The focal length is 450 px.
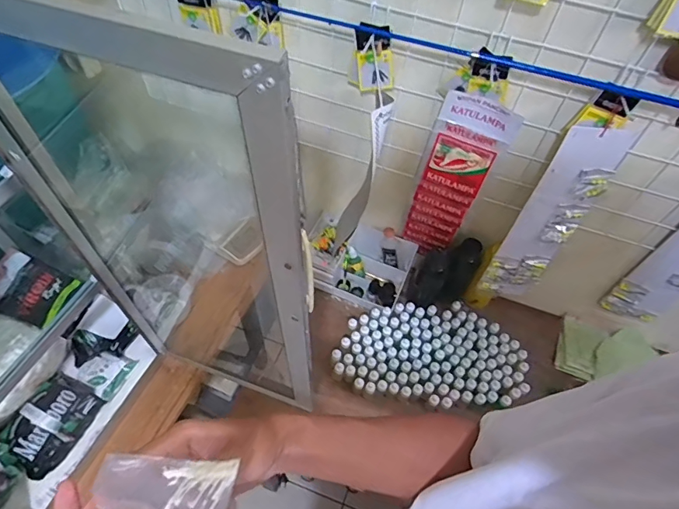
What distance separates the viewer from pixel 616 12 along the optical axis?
525 mm

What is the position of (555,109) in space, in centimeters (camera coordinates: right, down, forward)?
(31.1, -20.9, 65.1)

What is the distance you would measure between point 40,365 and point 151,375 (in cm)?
16.8

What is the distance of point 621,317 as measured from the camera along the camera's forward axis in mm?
909

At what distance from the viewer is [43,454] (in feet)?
2.148

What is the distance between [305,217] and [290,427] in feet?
2.130

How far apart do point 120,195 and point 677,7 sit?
0.871m

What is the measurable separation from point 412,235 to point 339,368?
0.309 meters

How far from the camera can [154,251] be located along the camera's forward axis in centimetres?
82.0

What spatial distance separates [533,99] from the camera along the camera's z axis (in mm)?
648

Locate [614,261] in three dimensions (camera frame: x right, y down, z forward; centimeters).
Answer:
(49.8, 1.3, 81.9)

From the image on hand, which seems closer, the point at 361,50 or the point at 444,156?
the point at 361,50

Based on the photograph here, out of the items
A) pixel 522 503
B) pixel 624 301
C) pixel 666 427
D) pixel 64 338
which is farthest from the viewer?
pixel 624 301

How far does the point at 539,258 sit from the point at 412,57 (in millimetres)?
425

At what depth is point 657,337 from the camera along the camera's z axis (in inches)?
36.38

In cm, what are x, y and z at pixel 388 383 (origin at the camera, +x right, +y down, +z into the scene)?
(9.3, 24.4, 85.4)

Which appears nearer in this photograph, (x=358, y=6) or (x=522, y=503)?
(x=522, y=503)

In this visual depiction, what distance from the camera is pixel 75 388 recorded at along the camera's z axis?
0.721 metres

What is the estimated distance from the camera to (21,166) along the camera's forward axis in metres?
0.423

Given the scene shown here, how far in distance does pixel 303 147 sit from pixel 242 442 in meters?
0.617

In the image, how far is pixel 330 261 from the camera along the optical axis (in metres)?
0.953

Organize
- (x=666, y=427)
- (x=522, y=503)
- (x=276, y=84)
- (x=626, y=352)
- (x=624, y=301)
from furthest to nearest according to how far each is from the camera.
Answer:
(x=626, y=352), (x=624, y=301), (x=522, y=503), (x=666, y=427), (x=276, y=84)

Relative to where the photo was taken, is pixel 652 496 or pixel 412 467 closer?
pixel 652 496
